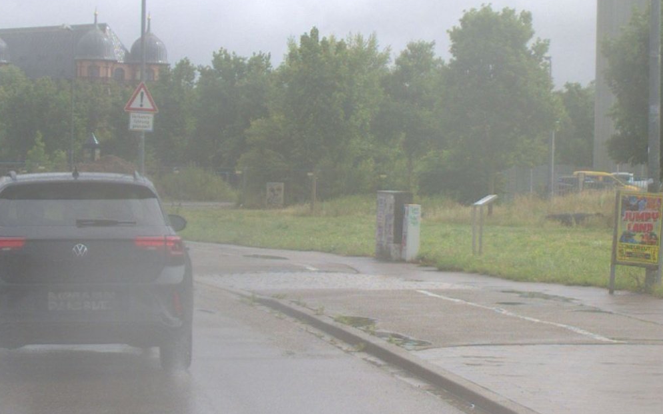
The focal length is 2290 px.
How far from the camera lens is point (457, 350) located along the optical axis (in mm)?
18722

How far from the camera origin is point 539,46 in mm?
72881

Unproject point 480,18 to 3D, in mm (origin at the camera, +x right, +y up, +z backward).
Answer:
(4737, 5949, -72875)

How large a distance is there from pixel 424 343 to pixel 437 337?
3.11 ft

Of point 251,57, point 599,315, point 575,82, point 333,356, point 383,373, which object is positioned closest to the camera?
point 383,373

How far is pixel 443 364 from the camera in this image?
691 inches

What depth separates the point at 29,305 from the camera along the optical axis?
16.5 metres

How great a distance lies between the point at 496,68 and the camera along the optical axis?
241 feet

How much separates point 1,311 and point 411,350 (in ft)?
12.8

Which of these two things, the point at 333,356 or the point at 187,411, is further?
the point at 333,356

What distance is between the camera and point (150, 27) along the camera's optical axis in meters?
56.1

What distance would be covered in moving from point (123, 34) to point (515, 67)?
20.6 meters

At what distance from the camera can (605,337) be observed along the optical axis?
2010 centimetres

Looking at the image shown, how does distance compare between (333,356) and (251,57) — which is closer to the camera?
(333,356)

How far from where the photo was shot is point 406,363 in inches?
734

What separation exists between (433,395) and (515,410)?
61.2 inches

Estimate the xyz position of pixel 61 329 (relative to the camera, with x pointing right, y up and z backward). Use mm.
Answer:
(-1945, -876, -16408)

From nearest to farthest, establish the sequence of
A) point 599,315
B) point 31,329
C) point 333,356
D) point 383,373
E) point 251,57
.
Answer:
point 31,329
point 383,373
point 333,356
point 599,315
point 251,57

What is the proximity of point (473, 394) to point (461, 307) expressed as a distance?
880 centimetres

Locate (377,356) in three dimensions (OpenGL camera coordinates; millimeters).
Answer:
(389, -1264, -19513)

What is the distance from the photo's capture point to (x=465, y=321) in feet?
73.0

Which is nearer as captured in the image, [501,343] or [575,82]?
[501,343]

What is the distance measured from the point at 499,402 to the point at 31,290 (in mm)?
3617
